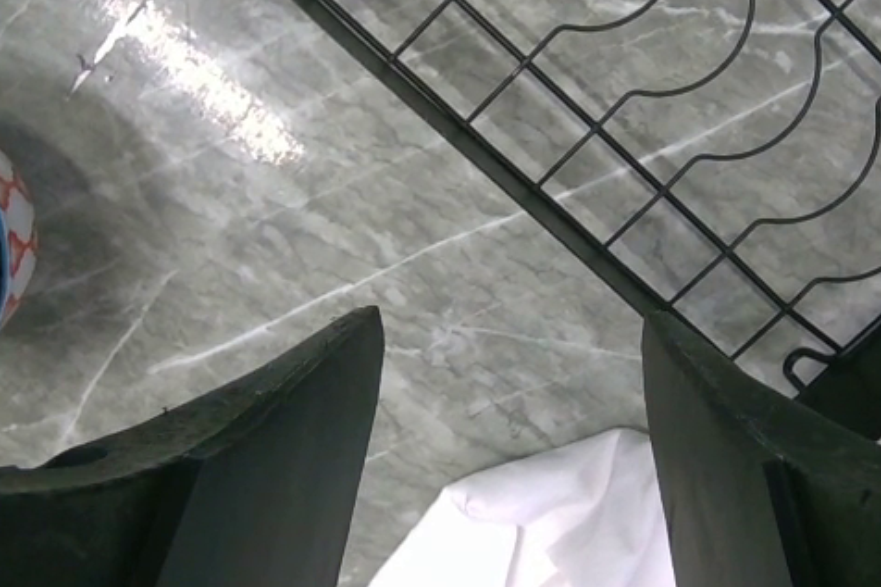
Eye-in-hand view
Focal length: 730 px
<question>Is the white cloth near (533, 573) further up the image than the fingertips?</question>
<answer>No.</answer>
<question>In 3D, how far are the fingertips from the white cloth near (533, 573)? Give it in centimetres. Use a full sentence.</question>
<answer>The white cloth near (533, 573) lies roughly 23 cm from the fingertips.</answer>
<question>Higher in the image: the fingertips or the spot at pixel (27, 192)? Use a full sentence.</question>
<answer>The spot at pixel (27, 192) is higher in the image.</answer>
